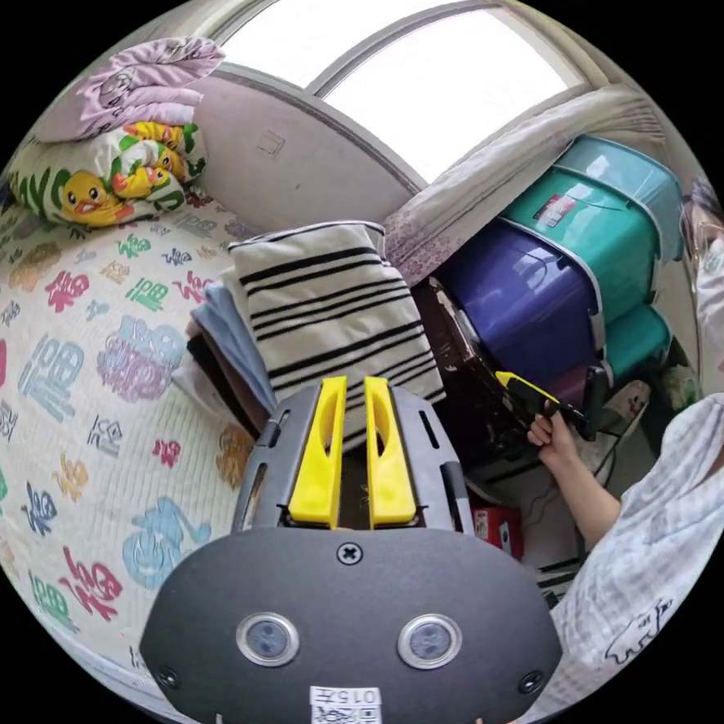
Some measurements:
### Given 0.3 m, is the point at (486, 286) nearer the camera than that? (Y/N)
N

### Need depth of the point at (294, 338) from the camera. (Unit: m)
about 0.314 m

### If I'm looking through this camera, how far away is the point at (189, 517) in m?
about 0.236 m

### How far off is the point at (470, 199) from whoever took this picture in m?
about 0.596 m

